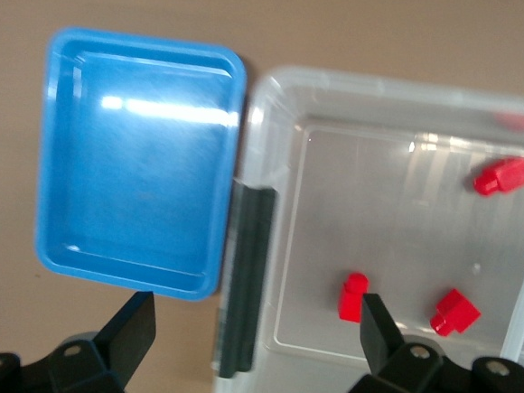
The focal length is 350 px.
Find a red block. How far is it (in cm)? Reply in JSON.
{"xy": [352, 296], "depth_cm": 43.7}
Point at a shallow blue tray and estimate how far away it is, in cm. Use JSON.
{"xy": [140, 195], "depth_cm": 48.7}
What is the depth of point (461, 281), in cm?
45.7
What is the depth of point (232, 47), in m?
0.452
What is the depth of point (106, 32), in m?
0.442
